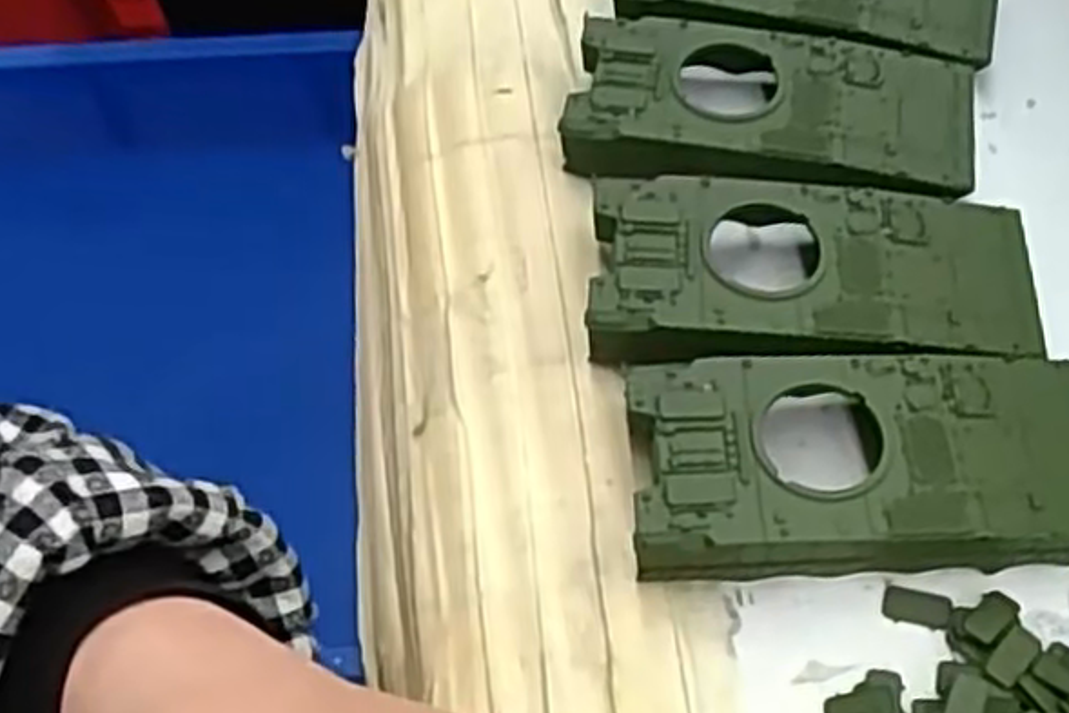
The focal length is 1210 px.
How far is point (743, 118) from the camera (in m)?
0.307
